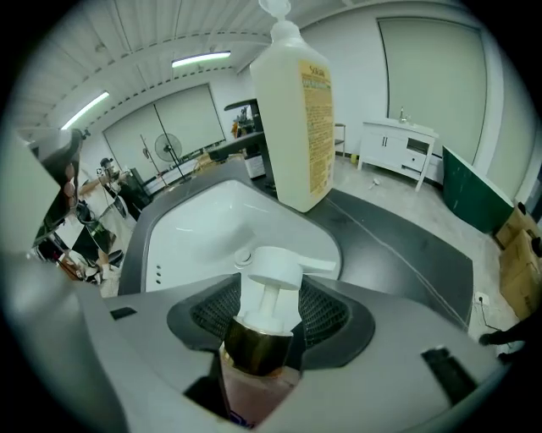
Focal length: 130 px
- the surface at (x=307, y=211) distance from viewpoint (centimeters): 22
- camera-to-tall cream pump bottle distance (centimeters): 12
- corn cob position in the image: No corn cob visible.
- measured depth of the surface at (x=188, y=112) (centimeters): 289
